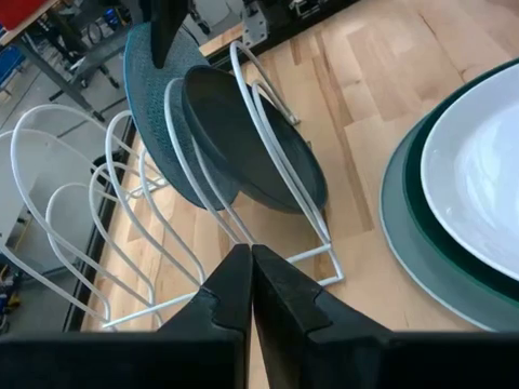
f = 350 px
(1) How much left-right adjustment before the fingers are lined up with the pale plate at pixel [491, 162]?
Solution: Right 23 cm
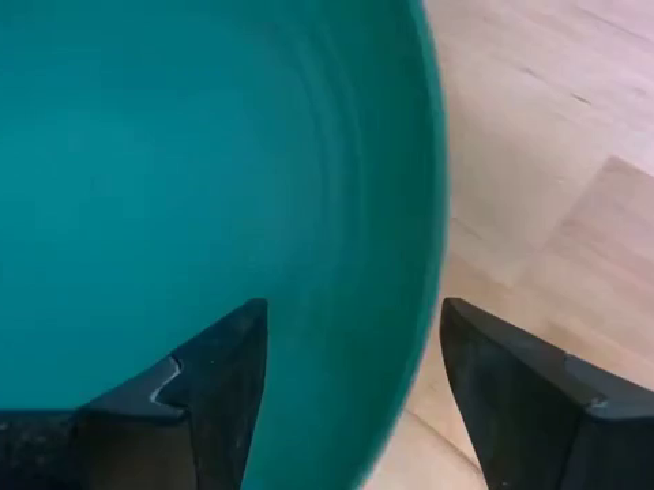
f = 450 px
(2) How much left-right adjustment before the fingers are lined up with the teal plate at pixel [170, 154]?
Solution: Left 6 cm
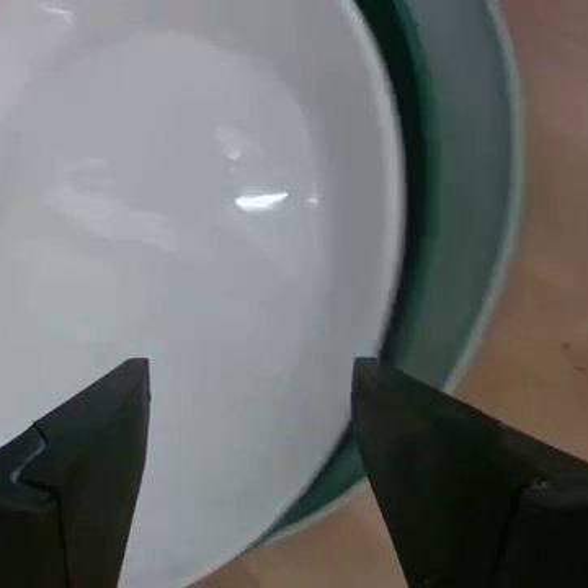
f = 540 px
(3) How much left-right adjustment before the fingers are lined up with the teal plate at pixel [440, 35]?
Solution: Right 5 cm
